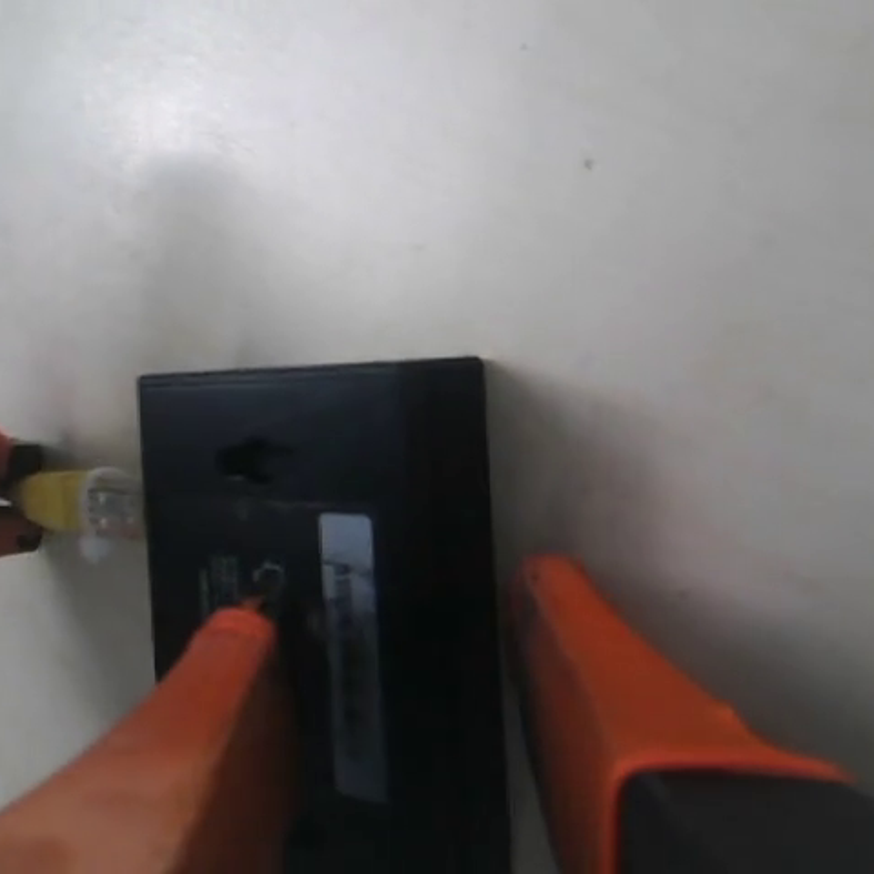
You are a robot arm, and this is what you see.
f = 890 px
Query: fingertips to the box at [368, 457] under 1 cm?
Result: No.
